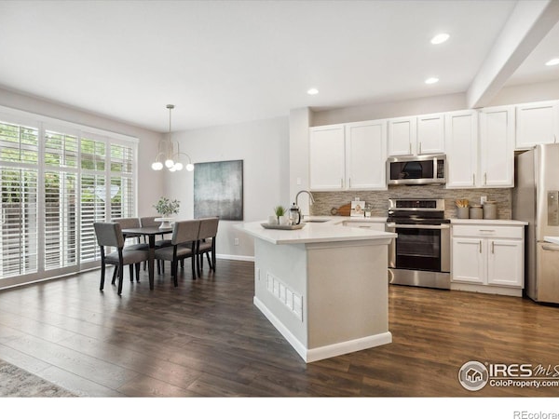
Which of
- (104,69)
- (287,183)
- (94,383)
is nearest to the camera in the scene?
(94,383)

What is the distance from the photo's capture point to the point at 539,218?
10.8 ft

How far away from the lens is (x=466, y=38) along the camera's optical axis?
2822mm

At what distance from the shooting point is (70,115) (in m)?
4.73

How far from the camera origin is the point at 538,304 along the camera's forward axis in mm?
3302

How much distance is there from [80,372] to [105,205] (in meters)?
3.99

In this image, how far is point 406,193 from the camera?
14.9ft

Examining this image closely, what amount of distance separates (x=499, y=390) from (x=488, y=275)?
228cm

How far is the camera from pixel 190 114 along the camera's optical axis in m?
5.30

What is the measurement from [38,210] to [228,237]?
10.2 feet

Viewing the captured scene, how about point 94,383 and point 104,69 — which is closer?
point 94,383

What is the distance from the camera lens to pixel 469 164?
3.96 metres

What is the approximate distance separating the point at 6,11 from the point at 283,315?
342 centimetres

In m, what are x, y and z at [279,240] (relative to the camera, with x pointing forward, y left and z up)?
(1.95, 0.00, -0.21)

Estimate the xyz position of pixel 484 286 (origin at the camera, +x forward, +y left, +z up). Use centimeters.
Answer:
(370, -259, -97)

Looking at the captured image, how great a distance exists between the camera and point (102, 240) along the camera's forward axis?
390 centimetres

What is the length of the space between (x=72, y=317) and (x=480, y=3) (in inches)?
181

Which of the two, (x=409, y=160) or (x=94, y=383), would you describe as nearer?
(x=94, y=383)

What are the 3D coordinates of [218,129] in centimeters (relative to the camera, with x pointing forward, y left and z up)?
(607, 129, 168)

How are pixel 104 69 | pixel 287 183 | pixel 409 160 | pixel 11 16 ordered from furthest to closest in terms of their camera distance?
pixel 287 183 → pixel 409 160 → pixel 104 69 → pixel 11 16

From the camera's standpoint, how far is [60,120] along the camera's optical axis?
4.53 meters

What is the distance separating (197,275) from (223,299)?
4.34ft

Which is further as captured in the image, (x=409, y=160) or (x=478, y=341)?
(x=409, y=160)
